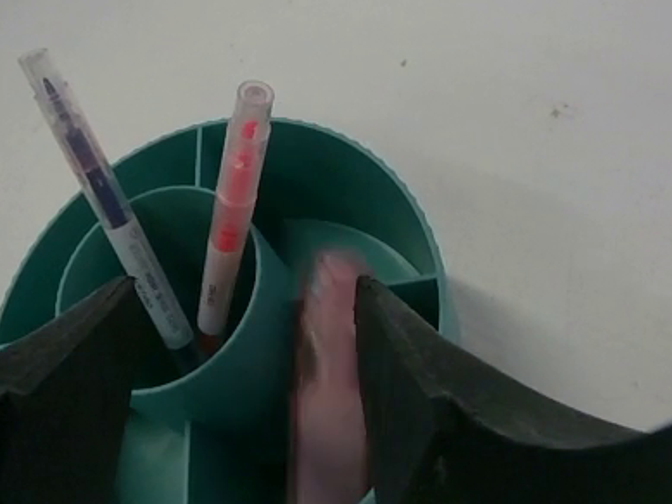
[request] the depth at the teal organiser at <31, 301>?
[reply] about 23.0 centimetres
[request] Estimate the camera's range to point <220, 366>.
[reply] about 16.8 centimetres
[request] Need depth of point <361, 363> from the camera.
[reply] about 14.6 centimetres
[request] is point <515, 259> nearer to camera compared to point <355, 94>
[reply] yes
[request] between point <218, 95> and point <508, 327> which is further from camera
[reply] point <218, 95>
